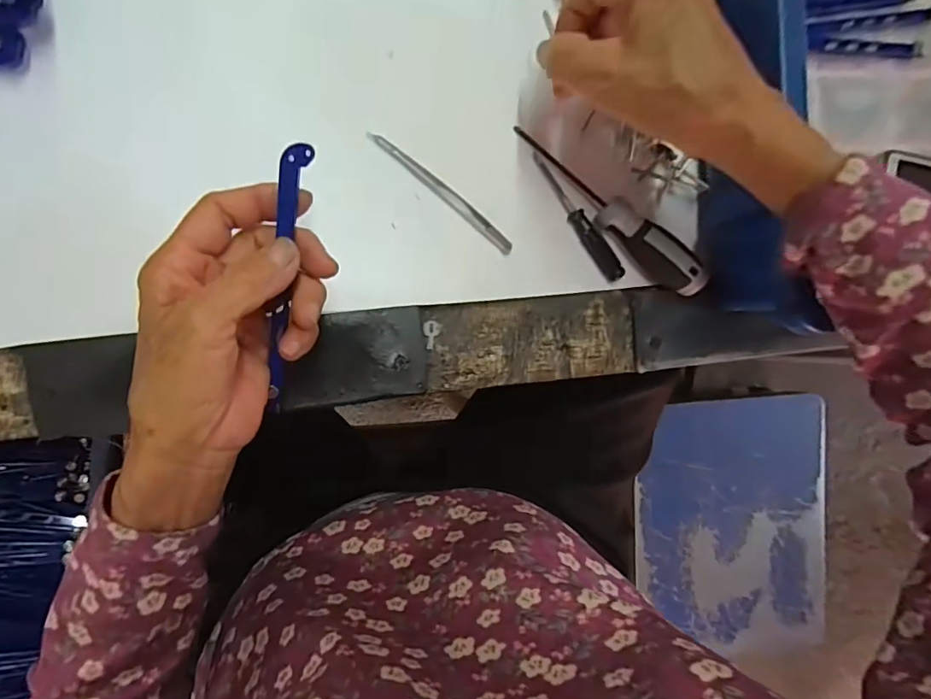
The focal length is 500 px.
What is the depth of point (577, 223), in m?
0.31
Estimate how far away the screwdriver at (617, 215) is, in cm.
30.8
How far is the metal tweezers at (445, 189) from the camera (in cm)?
30.3
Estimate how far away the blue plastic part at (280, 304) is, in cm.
23.4
